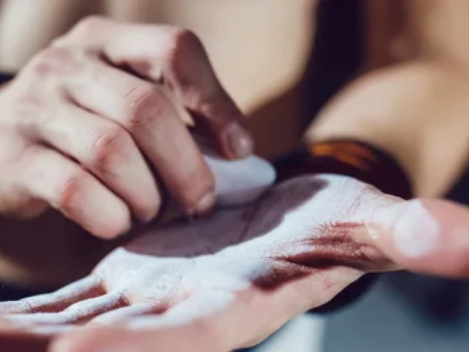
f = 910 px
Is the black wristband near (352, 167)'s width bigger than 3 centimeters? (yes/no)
yes
